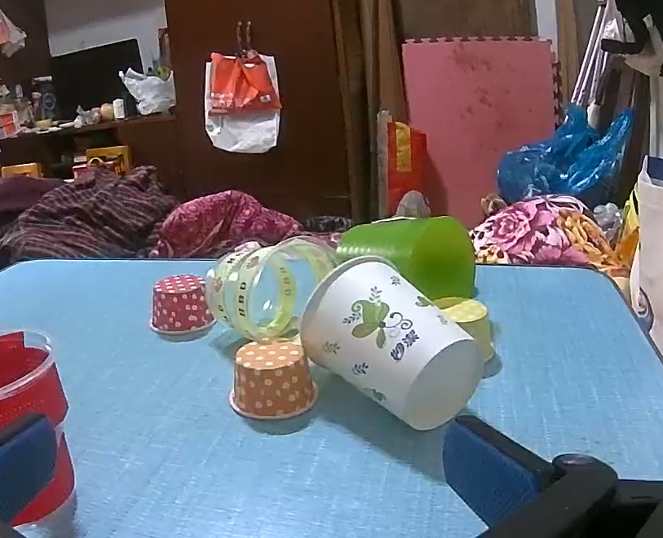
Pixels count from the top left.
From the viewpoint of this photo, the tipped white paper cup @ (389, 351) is 0.3 metres away.
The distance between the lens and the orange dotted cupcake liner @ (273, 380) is 0.3 metres.
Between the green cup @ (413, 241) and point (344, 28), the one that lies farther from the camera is point (344, 28).
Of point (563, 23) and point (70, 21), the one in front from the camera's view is point (563, 23).
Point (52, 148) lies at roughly 3.0 metres from the camera.
